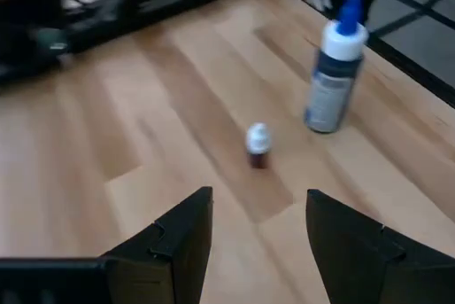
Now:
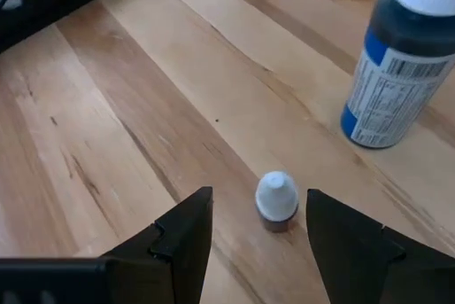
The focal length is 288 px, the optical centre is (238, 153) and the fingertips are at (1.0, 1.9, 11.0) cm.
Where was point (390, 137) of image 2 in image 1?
[327, 124]
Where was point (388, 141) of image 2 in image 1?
[326, 127]
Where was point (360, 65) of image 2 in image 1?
[312, 80]
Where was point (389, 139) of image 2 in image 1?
[326, 125]
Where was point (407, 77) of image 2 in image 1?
[330, 88]
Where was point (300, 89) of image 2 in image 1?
[284, 95]
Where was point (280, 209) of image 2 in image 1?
[260, 146]
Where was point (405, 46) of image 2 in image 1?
[327, 71]
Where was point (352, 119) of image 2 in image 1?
[308, 112]
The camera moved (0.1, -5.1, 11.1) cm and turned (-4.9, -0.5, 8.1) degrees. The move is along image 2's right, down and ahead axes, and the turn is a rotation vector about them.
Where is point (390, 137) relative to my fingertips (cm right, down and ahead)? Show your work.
Same point in image 1: (327, 124)
Lens distortion: small
With the camera's turn undone = (327, 124) rotated by (4.9, 0.5, -8.1) degrees = (324, 86)
Parallax in x = 324 - 390 = -66 px
Pixels from centre = 324 - 238 = 86 px
Depth = (focal length · move right - pixels from centre · move ahead) / parallax = (288 · 0.1 - 86 · 11.1) / (-66) = (28.8 - 954.6) / (-66) = -925.8 / (-66) = 14.0 cm
Right of the camera = (x - centre x) · depth / focal length = (390 - 238) · 14.0 / 288 = 7.4 cm
Down from the camera = (y - centre y) · depth / focal length = (137 - 153) · 14.0 / 288 = -0.8 cm
Offset = (right, down, depth) - fingertips = (7.4, -0.8, 14.0) - (1.0, 1.9, 11.0) = (6.4, -2.7, 3.0) cm
Would the fingertips close on that exact spot? no
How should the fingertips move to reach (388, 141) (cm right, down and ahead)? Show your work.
Same point in image 1: (326, 127)
Lens distortion: small
With the camera's turn undone = (326, 127) rotated by (4.9, 0.5, -8.1) degrees = (324, 89)
Parallax in x = 324 - 388 = -64 px
Pixels from centre = 324 - 238 = 86 px
Depth = (focal length · move right - pixels from centre · move ahead) / parallax = (288 · 0.1 - 86 · 11.1) / (-64) = (28.8 - 954.6) / (-64) = -925.8 / (-64) = 14.5 cm
Right of the camera = (x - centre x) · depth / focal length = (388 - 238) · 14.5 / 288 = 7.6 cm
Down from the camera = (y - centre y) · depth / focal length = (141 - 153) · 14.5 / 288 = -0.6 cm
Offset = (right, down, depth) - fingertips = (7.6, -0.6, 14.5) - (1.0, 1.9, 11.0) = (6.6, -2.5, 3.5) cm
Would the fingertips close on that exact spot? no
